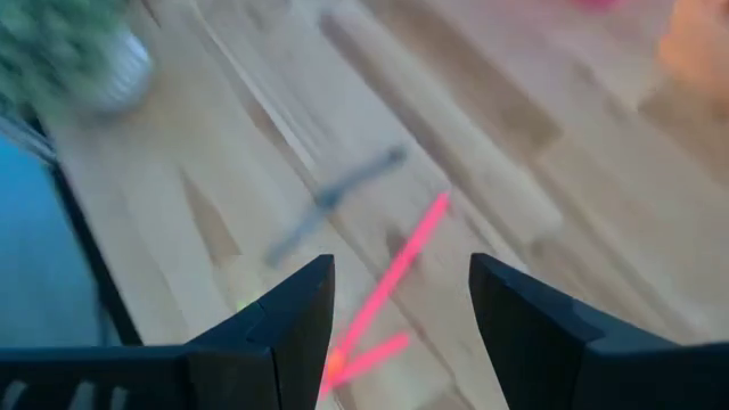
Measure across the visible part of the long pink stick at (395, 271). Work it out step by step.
Physical size ≈ 15.1 cm
Edge pixels: (340, 352), (448, 194)
Apparent size = √((448 - 340)² + (352 - 194)²) = 191 px
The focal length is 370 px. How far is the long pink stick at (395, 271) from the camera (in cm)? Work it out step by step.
Distance from the camera = focal length · physical size / apparent size = 370 · 15.1 / 191 = 29.3 cm
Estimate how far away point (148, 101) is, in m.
0.397
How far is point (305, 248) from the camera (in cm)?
31.6
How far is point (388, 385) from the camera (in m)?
0.278
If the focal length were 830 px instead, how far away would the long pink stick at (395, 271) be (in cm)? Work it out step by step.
Distance from the camera = focal length · physical size / apparent size = 830 · 15.1 / 191 = 65.6 cm
